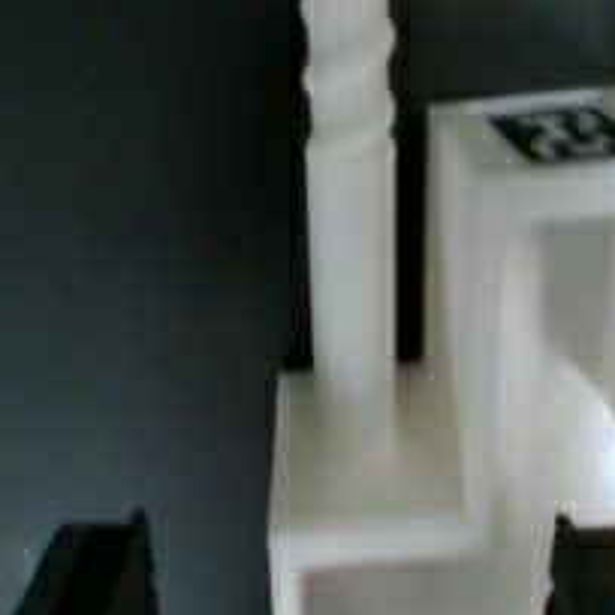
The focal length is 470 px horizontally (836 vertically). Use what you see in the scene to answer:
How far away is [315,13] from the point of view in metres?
0.072

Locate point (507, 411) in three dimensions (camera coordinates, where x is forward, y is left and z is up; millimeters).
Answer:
(101, -43, -12)

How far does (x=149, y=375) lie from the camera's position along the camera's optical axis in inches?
4.07

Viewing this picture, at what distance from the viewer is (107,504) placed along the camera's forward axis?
11.1 cm

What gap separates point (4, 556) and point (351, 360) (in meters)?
0.090

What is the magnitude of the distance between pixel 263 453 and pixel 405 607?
0.039m

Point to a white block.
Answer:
(399, 483)

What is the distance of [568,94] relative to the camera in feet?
0.289

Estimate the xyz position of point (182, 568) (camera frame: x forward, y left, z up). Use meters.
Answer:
(0.115, 0.030, -0.035)

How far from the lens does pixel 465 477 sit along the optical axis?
0.248 feet

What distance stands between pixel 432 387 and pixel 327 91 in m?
0.041

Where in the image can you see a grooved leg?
(342, 182)

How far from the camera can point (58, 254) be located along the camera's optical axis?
98 millimetres

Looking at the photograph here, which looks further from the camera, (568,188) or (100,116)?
(100,116)

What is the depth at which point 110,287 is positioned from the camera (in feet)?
0.325

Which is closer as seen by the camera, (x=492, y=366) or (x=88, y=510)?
(x=492, y=366)

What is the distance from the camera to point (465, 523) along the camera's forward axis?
0.073 meters

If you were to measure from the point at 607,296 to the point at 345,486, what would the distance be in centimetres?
6.0

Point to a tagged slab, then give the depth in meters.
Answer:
[565,152], 0.069 meters

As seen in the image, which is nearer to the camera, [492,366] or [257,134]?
[492,366]
